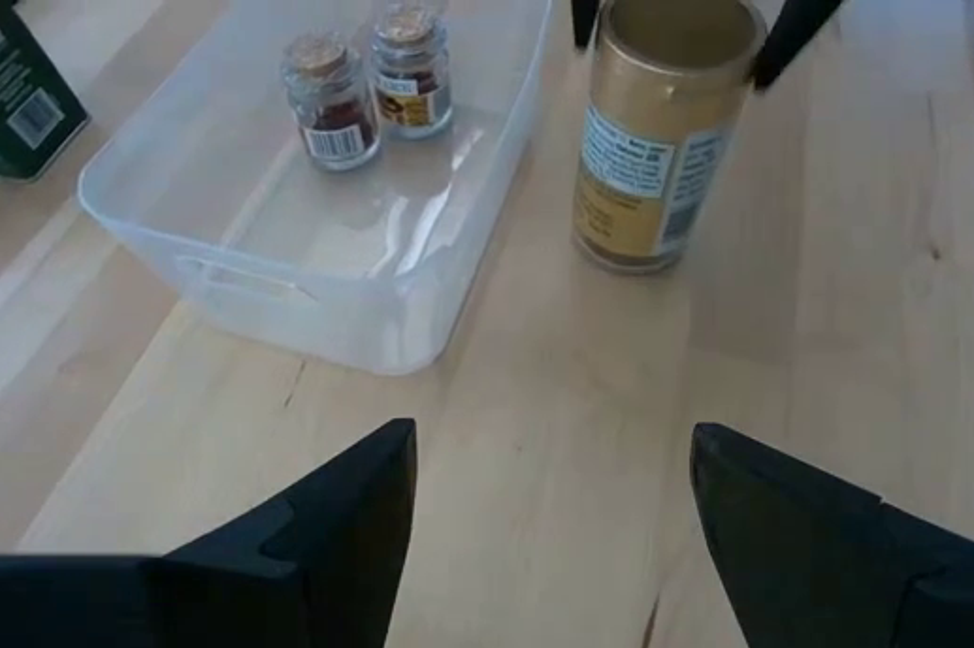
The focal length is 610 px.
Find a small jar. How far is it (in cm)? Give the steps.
Pixel: (321, 68)
Edge pixels: (295, 110), (368, 91)
Size in pixels = sqrt((368 - 295)**2 + (110 - 91)**2) = 75 px
Physical size ~ 3.7 cm
Depth = focal length * physical size / size in pixels = 610 * 3.7 / 75 = 30.1 cm
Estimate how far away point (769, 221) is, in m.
0.311
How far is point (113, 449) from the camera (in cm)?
25.5
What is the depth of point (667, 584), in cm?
22.7
